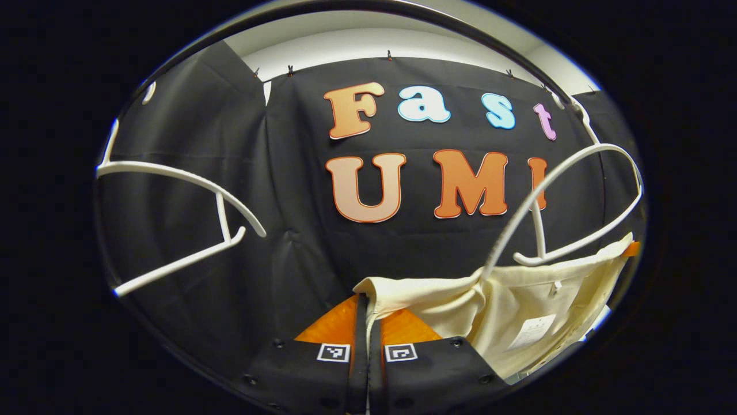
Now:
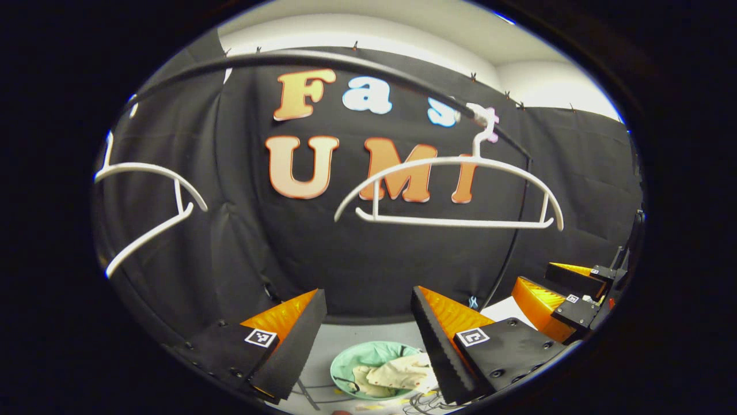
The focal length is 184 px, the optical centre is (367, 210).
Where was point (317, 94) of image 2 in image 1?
[370, 109]
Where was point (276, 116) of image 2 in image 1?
[332, 136]
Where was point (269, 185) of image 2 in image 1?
[334, 210]
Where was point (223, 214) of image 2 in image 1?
[285, 243]
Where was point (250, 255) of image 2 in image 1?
[314, 284]
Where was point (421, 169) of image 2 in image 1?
[494, 179]
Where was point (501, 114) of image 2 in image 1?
[549, 109]
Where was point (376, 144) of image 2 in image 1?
[445, 156]
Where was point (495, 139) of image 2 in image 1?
[554, 136]
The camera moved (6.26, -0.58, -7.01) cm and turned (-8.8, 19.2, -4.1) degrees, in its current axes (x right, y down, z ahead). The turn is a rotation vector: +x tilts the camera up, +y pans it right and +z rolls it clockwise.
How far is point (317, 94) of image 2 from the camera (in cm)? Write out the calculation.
In image 1: (370, 109)
Lens distortion: too large to triangulate
Depth ≈ 64.6 cm
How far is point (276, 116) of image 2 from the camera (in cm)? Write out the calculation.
In image 1: (332, 136)
Lens distortion: too large to triangulate
Depth ≈ 65.7 cm
